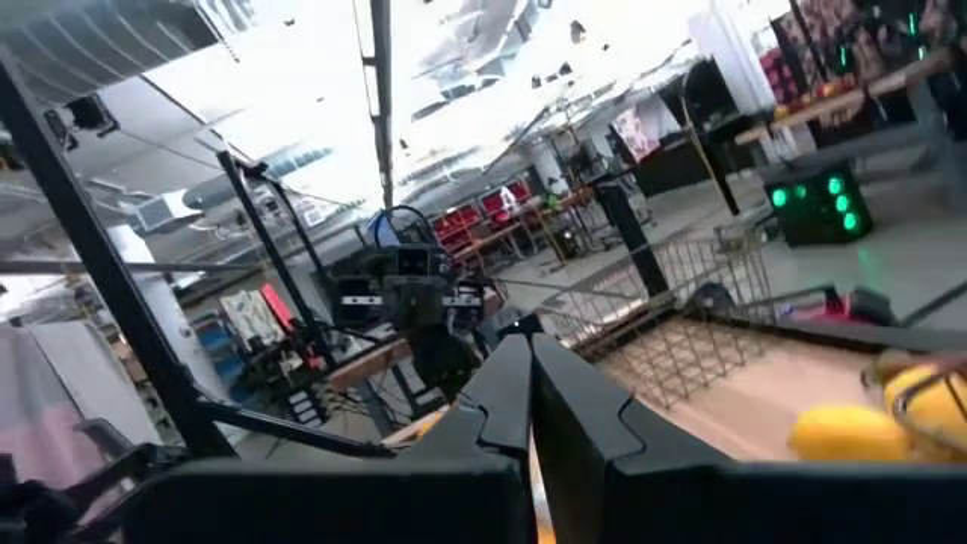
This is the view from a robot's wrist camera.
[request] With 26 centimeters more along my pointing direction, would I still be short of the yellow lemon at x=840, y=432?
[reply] no
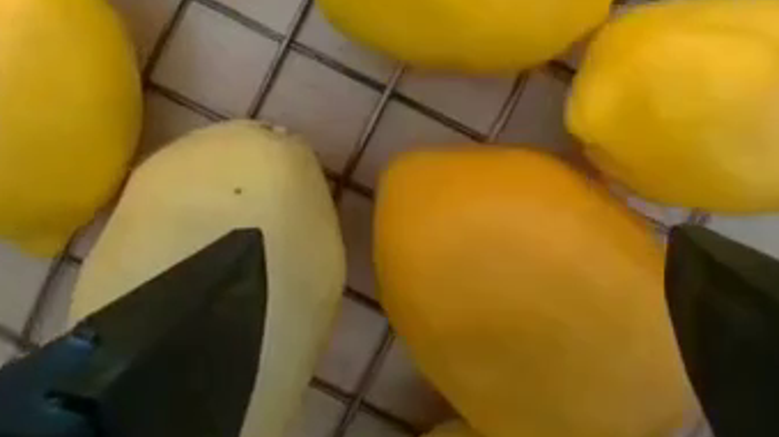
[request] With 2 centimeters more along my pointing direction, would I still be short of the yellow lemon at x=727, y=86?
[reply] yes
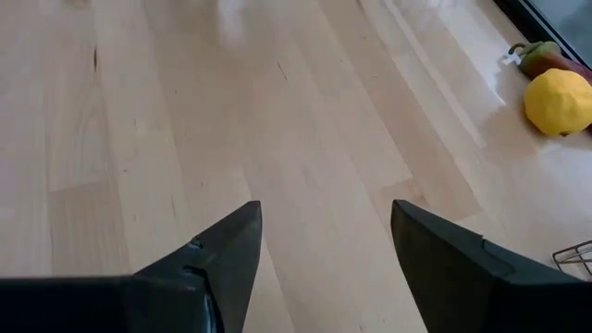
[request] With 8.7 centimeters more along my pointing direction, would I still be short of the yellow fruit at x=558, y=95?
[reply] yes
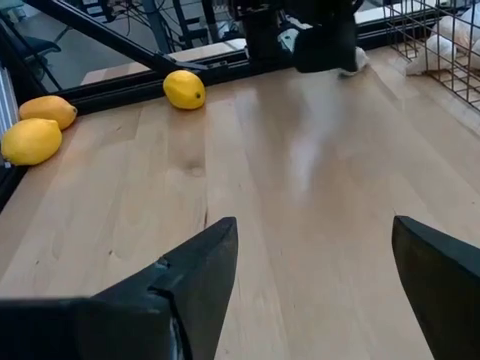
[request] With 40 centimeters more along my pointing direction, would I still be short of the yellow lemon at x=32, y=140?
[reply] no
